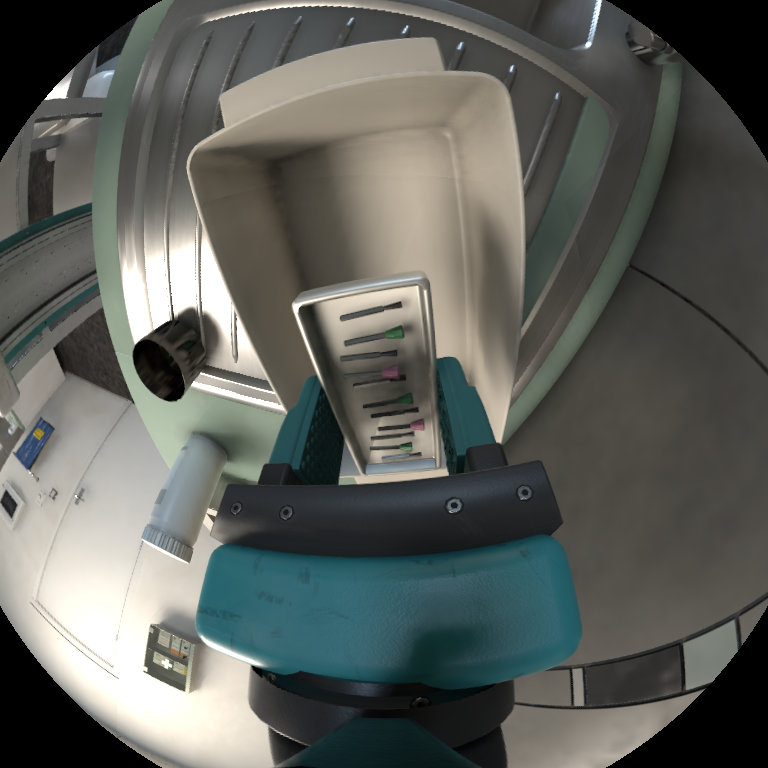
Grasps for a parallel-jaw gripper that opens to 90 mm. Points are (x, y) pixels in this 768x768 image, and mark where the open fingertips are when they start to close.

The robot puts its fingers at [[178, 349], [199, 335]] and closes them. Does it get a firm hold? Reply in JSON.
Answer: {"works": true}

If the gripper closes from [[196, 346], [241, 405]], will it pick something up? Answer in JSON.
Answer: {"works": false, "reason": "finger_hits_object"}

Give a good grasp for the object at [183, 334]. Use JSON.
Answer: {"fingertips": [[162, 315], [207, 377]]}

